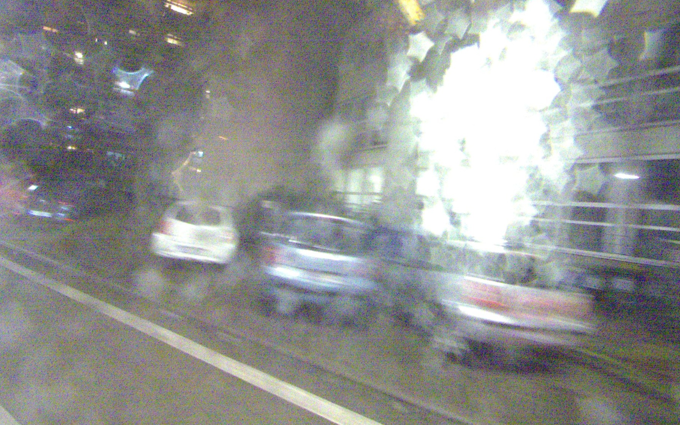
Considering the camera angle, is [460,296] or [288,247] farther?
[288,247]

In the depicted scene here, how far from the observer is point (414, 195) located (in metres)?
18.5

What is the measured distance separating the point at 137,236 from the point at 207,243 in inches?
120

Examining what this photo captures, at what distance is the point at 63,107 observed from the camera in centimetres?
2407

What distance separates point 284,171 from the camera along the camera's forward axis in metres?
22.6

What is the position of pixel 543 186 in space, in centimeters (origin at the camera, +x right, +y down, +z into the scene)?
(811, -100, 1491)

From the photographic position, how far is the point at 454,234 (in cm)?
1107

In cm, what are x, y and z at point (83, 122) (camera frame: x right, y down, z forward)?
(-1735, -585, 2550)

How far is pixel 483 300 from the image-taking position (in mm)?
4292

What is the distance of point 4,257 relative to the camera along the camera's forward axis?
7231 mm

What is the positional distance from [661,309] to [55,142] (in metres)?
30.4

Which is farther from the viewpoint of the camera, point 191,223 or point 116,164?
point 116,164

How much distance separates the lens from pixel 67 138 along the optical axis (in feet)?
79.8

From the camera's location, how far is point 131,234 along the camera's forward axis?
9689 millimetres

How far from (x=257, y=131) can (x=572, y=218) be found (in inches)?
639

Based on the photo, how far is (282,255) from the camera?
205 inches

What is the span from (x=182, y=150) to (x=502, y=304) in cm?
2583

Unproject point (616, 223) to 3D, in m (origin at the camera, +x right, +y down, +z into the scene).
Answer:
(8.20, 0.31, 11.07)

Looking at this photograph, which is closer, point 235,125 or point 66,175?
point 235,125

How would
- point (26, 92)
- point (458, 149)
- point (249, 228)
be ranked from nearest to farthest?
point (249, 228), point (458, 149), point (26, 92)

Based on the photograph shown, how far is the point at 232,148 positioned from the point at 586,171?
17257 mm

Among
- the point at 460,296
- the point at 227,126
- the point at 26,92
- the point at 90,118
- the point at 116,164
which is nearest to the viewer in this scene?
the point at 460,296

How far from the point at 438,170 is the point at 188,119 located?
16.8 meters
